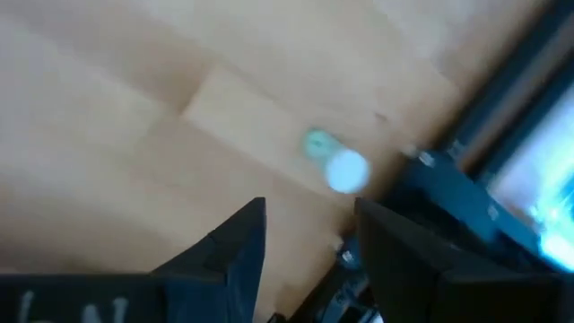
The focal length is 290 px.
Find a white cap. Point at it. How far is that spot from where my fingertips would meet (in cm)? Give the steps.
Where the fingertips would meet: pixel (315, 210), depth ≈ 10.9 cm
White cap: pixel (347, 170), depth ≈ 17.9 cm
Forward = object depth − fingertip depth = 17.9 − 10.9 = 7.0 cm
Right of the fingertips ≈ 2.7 cm
Down from the fingertips ≈ -1.3 cm
Total distance = √(forward² + right² + down²) = √(7.0² + 2.7² + (-1.3)²) = 7.6 cm
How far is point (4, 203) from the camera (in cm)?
19.7
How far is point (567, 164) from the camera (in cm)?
31.3
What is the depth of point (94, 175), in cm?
20.4
